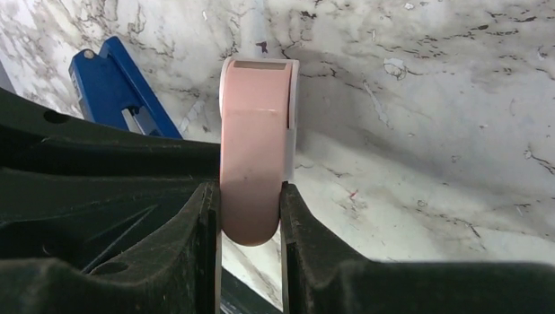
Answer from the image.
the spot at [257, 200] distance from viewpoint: 5.4 inches
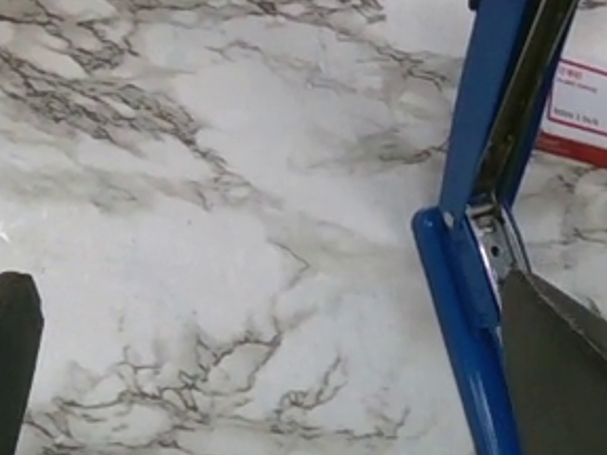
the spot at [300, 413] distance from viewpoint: 12.8 inches
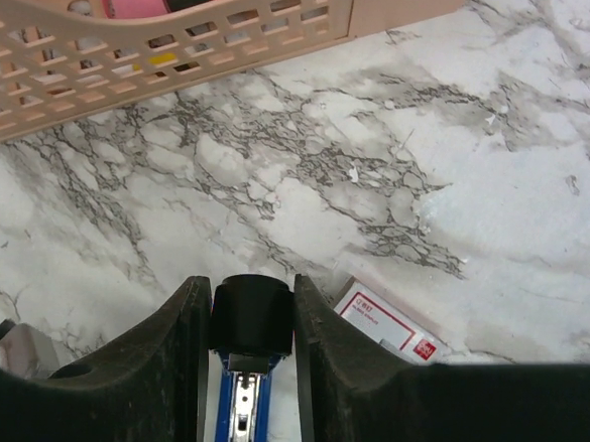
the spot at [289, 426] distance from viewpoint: 11.3 inches
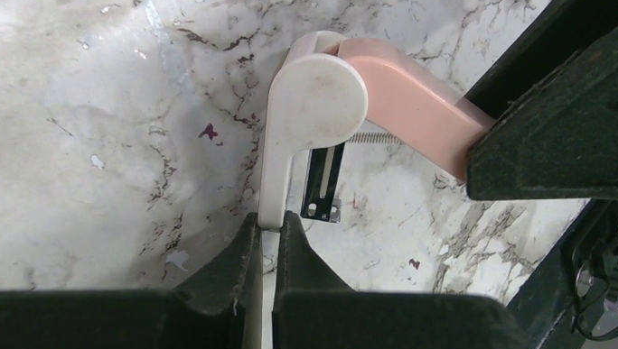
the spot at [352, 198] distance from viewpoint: 7.3 inches
